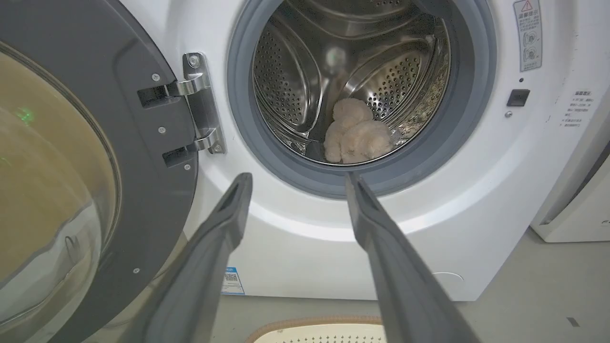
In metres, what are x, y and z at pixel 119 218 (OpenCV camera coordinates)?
(-0.213, 0.062, 0.269)

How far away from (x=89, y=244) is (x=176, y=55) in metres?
0.222

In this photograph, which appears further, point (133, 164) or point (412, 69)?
point (412, 69)

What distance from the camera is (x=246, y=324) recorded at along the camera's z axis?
0.520 metres

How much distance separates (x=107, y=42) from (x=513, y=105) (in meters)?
0.463

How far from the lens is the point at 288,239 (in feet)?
1.400

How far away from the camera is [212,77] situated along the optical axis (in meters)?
0.305

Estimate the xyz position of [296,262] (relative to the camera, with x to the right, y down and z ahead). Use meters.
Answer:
(-0.011, 0.194, 0.463)

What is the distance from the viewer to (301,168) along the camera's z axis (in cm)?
40.9

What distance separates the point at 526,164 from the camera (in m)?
0.312

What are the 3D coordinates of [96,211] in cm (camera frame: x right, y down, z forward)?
(-16.7, 3.8, 18.7)

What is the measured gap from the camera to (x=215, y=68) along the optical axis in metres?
0.299

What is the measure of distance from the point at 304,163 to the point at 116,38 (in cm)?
31.0

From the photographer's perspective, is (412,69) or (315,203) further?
(412,69)

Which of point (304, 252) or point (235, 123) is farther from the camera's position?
point (304, 252)

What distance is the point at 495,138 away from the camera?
1.042ft

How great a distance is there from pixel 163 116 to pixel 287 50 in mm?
460

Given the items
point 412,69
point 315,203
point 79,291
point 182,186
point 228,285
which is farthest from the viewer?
point 412,69

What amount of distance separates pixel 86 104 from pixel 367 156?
1.453 feet

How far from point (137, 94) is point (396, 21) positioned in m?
0.612

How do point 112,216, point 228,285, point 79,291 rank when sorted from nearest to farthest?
1. point 79,291
2. point 112,216
3. point 228,285

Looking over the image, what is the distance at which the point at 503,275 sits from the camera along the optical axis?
0.578 m

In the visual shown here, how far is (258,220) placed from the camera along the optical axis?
1.334ft
